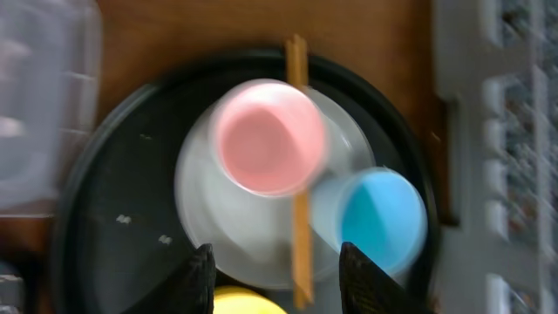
[request] Moving forward 30 cm along where it's aimed, does the hand stay short of the pink cup?
[reply] no
[request] Moving forward 4 cm along where it's aimed, does the hand stay short of the yellow bowl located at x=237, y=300?
[reply] yes
[request] how about the yellow bowl, up or down from the gripper axis in the gripper cam?
[reply] down
[request] is it lined up with the pink cup within 2 cm or not
[reply] yes
[request] Is the target, the yellow bowl, left or right of where the fingers are?
[reply] left
